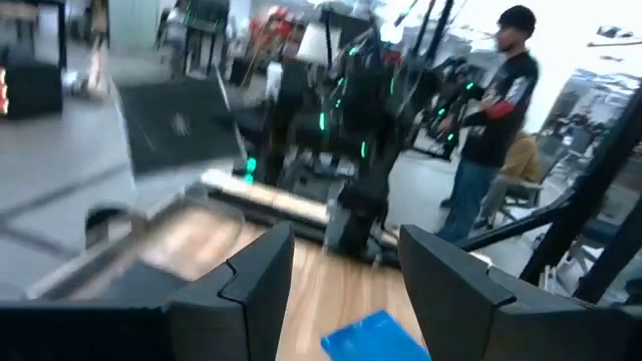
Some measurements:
How far off is the blue case @ <373, 340> from the hand's fingertips?
(1) 0.440 m
(2) 0.296 m
Answer: (1)
